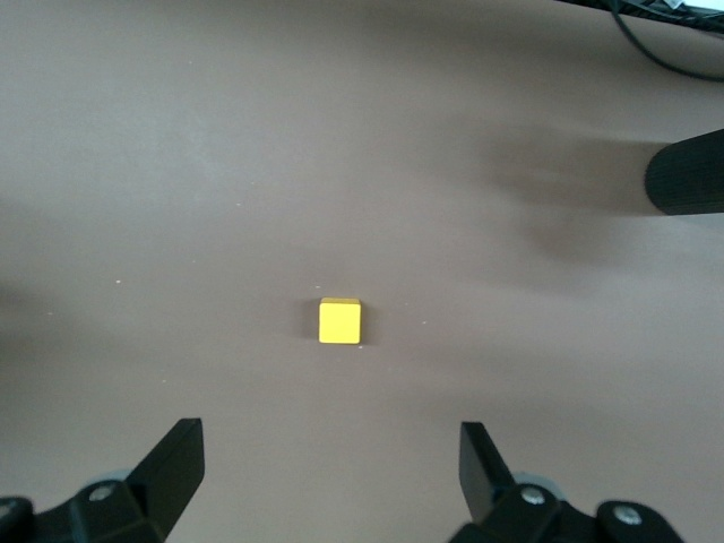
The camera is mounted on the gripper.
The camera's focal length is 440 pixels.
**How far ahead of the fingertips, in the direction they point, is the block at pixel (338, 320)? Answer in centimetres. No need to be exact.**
That'd be 37 cm.

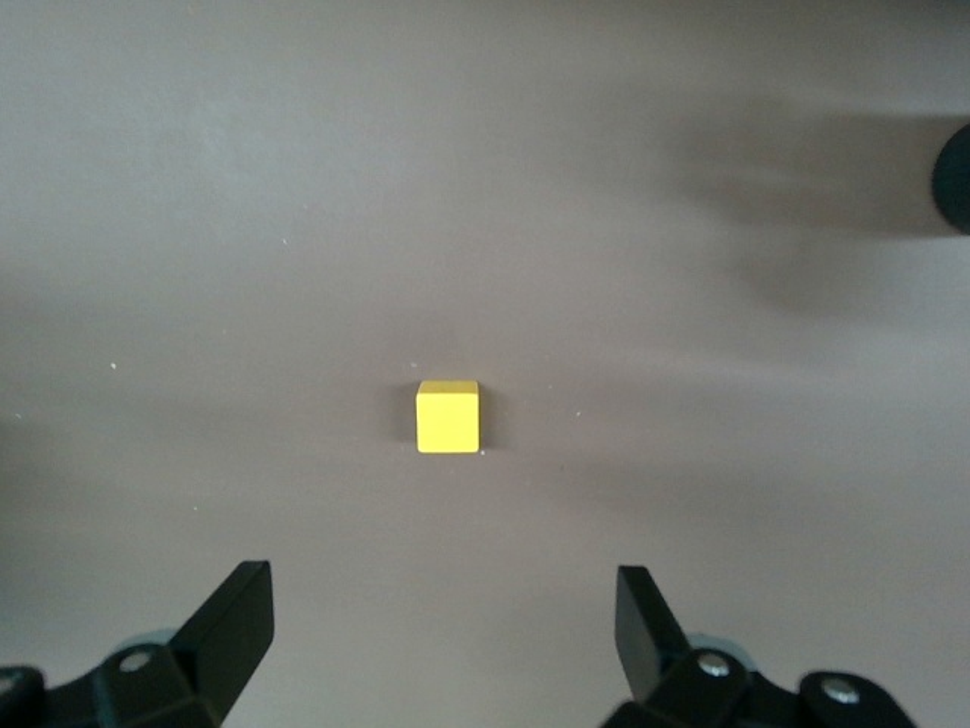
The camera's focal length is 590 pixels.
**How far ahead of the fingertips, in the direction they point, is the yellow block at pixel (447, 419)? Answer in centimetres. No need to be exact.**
That'd be 31 cm.

